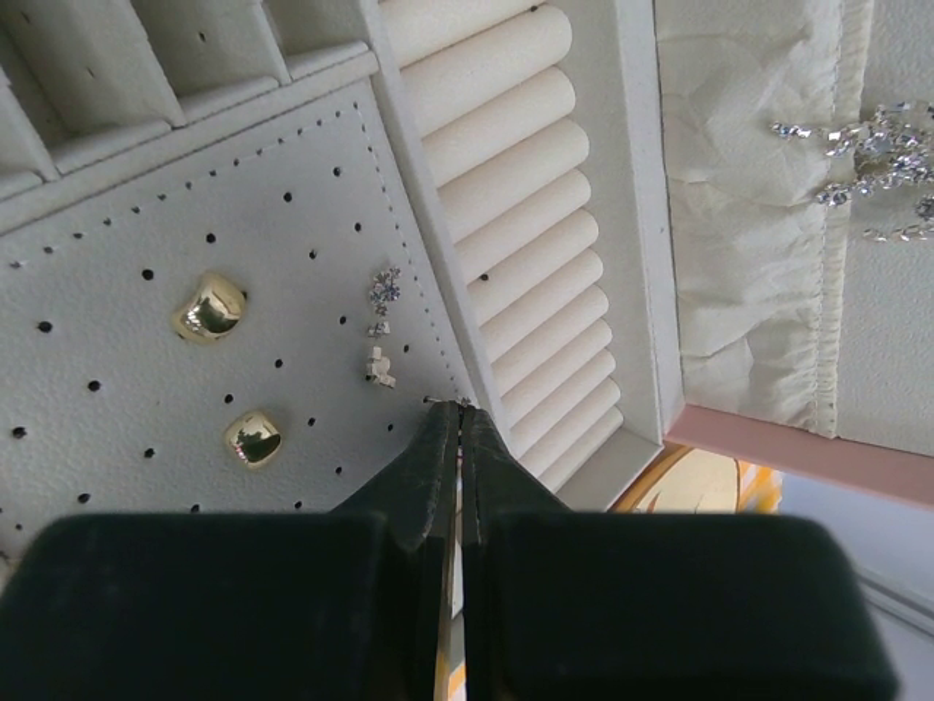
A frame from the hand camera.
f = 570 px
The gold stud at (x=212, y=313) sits 0.101 meters from the camera.
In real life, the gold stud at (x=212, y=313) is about 0.012 meters long.
